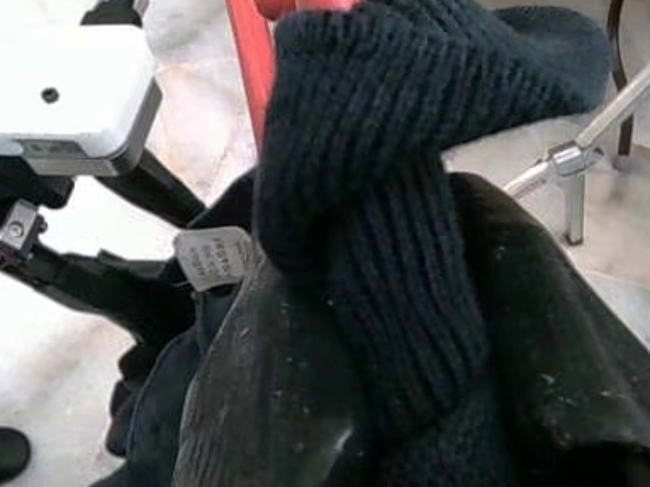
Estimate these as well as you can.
Input: Distance of pixel column 591, row 241 from the lens?
Output: 114.2 cm
Input: Let me know the depth of pixel column 24, row 262.
Output: 27.7 cm
Input: For this image, determine the depth of pixel column 313, row 243.
Output: 6.3 cm
Input: Distance of pixel column 179, row 236 from the lens?
Output: 19.8 cm
Input: Tell me how far into the scene pixel column 51, row 470 sits, measured from the camera.
Output: 79.4 cm
